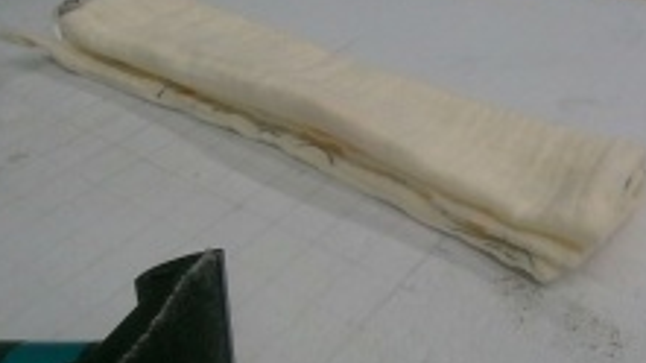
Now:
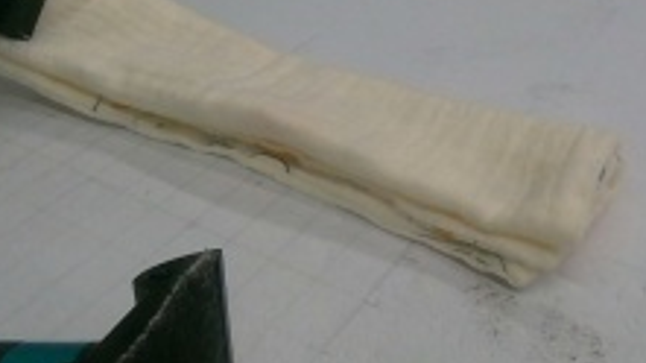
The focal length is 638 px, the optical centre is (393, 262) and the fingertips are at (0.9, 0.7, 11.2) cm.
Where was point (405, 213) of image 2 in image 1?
[440, 207]
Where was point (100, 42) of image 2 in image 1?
[160, 31]
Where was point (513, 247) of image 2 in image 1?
[540, 244]
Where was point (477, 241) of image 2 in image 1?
[507, 236]
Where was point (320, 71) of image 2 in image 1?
[368, 72]
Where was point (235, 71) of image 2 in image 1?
[290, 63]
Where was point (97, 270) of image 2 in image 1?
[149, 245]
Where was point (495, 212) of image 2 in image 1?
[525, 209]
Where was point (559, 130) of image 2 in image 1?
[590, 139]
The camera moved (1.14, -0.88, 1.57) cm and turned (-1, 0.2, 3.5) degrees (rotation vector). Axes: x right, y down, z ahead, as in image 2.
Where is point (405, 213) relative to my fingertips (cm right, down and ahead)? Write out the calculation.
Match in image 1: (440, 207)
Lens distortion: small
With the camera's turn undone = (440, 207) rotated by (1, -0.2, -3.5) degrees = (434, 193)
Shift in x = 434 − 405 = 29 px
Pixels from centre = 434 − 393 = 41 px
Depth = (focal length × move right − pixels from centre × move ahead) ÷ shift = (638 × 1.14 − 41 × 1.57) ÷ 29 = (727.32 − 64.37) ÷ 29 = 662.95 ÷ 29 = 22.9 cm
Right of the camera = (x − centre x) × depth ÷ focal length = (405 − 393) × 22.9 ÷ 638 = 0.4 cm
Down from the camera = (y − centre y) × depth ÷ focal length = (213 − 262) × 22.9 ÷ 638 = -1.8 cm
From the fingertips = (right, down, depth) − fingertips = (0.4, -1.8, 22.9) − (0.9, 0.7, 11.2) = (-0.5, -2.5, 11.7) cm
Would closing now pinch that exact spot? no
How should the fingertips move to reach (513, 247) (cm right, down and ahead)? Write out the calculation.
Match in image 1: (540, 244)
Lens distortion: small
With the camera's turn undone = (540, 244) rotated by (1, -0.2, -3.5) degrees = (536, 224)
Shift in x = 536 − 513 = 23 px
Pixels from centre = 536 − 393 = 143 px
Depth = (focal length × move right − pixels from centre × move ahead) ÷ shift = (638 × 1.14 − 143 × 1.57) ÷ 23 = (727.32 − 224.51) ÷ 23 = 502.81 ÷ 23 = 21.9 cm
Right of the camera = (x − centre x) × depth ÷ focal length = (513 − 393) × 21.9 ÷ 638 = 4.1 cm
Down from the camera = (y − centre y) × depth ÷ focal length = (247 − 262) × 21.9 ÷ 638 = -0.5 cm
From the fingertips = (right, down, depth) − fingertips = (4.1, -0.5, 21.9) − (0.9, 0.7, 11.2) = (3.2, -1.2, 10.7) cm
Would closing now pinch that exact spot? no
